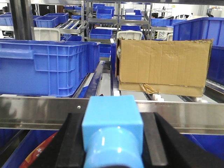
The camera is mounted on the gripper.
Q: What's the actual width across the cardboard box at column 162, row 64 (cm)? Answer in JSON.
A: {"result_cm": 18.5}
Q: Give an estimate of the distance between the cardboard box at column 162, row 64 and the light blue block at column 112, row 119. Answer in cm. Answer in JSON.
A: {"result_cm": 54.1}
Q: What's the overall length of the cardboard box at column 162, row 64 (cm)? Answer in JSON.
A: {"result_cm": 33.9}
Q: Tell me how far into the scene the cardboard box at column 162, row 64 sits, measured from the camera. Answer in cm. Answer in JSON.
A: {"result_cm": 59.3}
